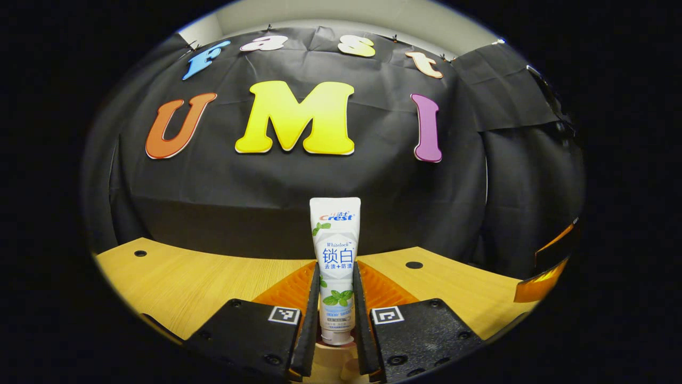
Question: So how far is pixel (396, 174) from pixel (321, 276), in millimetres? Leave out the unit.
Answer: 454

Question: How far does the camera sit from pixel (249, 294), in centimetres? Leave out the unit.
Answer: 23.2

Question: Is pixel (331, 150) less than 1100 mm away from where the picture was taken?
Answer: Yes.

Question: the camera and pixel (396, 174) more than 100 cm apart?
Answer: No.

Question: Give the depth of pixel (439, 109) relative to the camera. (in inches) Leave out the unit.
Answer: 21.5

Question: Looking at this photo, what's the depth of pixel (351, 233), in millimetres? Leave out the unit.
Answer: 127

